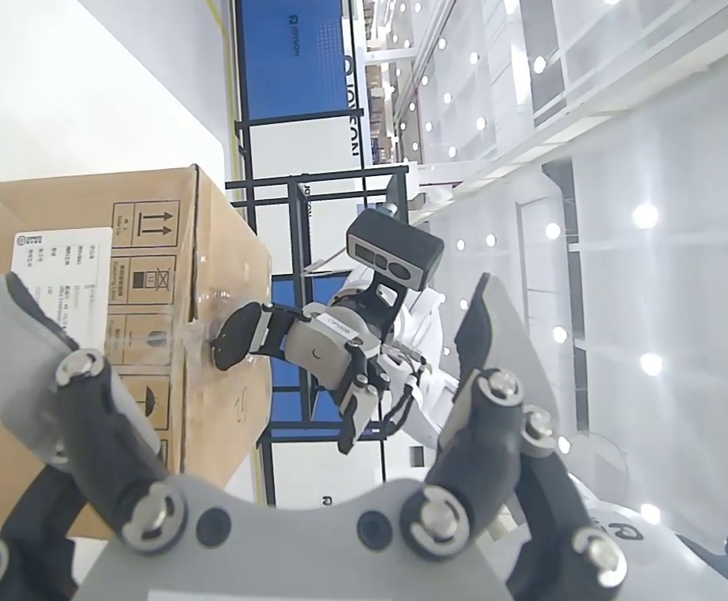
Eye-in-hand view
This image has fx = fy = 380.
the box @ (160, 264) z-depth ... 22.7 centimeters.
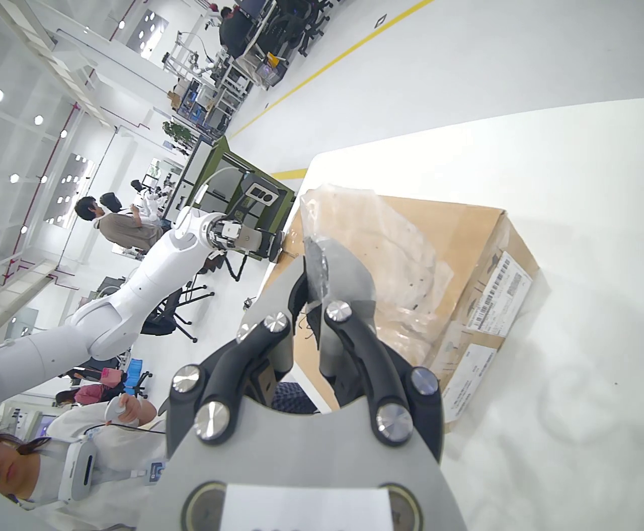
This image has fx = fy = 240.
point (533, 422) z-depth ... 23.1 centimeters.
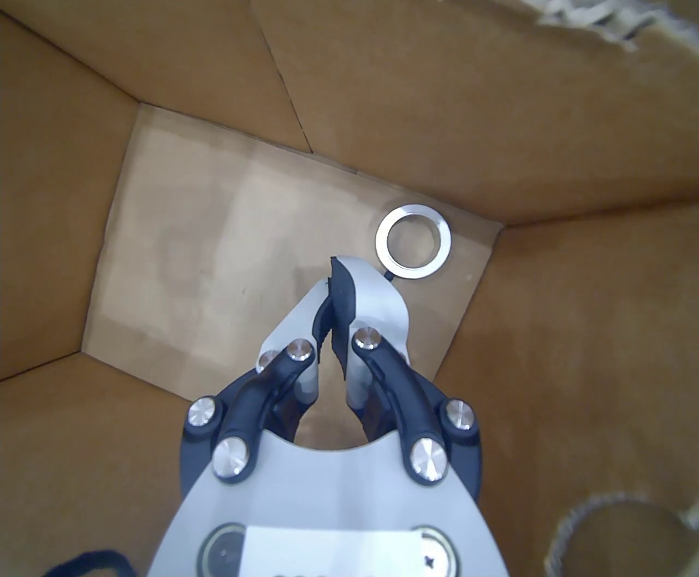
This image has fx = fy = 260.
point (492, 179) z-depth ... 11.9 centimeters.
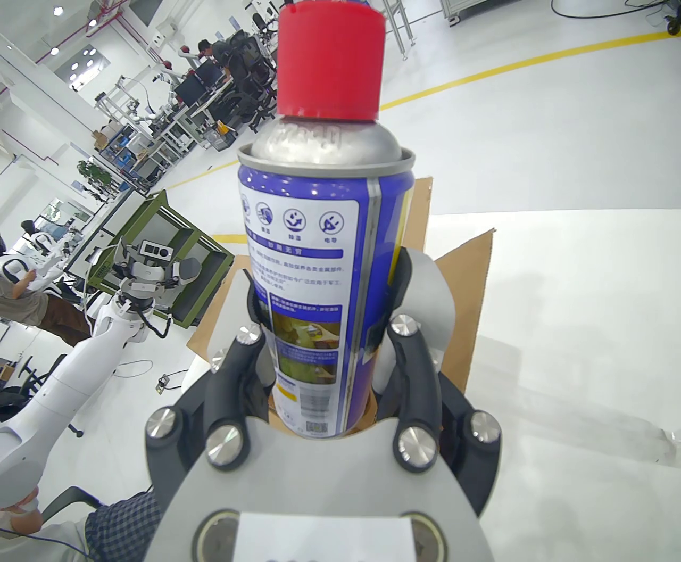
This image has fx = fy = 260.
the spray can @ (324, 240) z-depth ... 7.5 centimeters.
